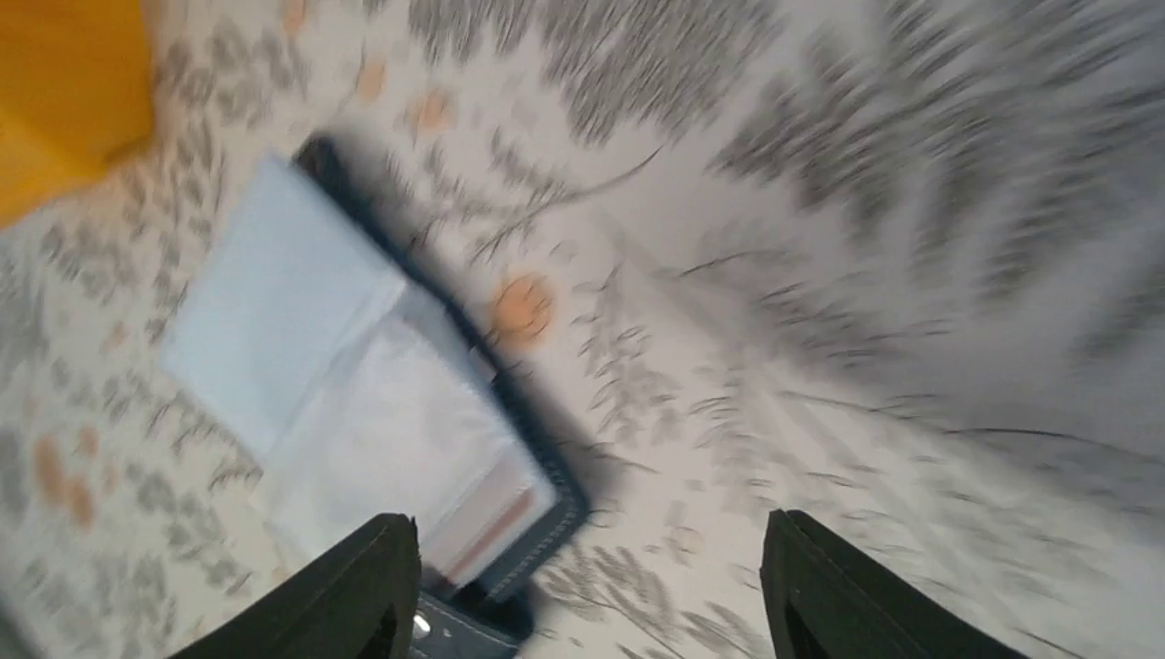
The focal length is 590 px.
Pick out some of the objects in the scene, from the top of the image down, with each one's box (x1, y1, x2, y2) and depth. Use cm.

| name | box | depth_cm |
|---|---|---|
| yellow object | [0, 0, 152, 228] | 22.4 |
| dark blue wallet | [294, 135, 591, 659] | 16.1 |

